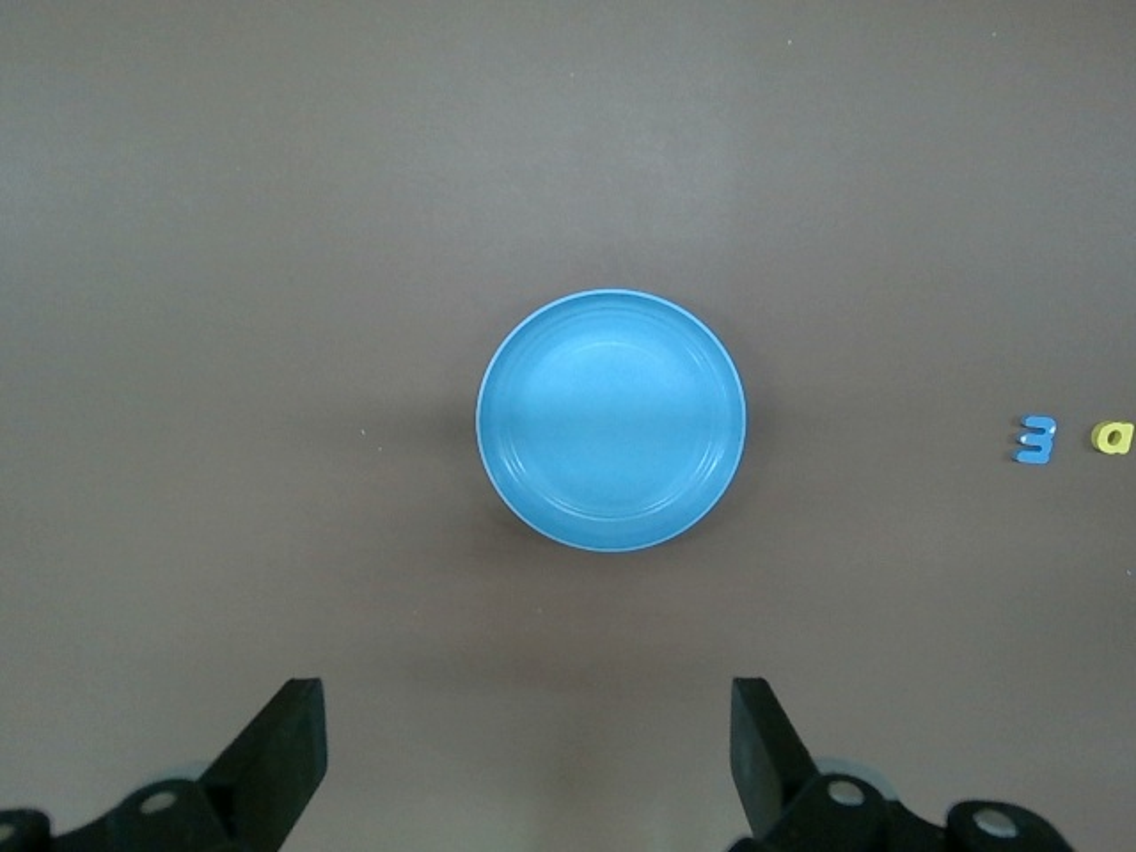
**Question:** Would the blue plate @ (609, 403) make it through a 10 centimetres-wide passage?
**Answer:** No

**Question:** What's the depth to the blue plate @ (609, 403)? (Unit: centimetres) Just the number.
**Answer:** 52

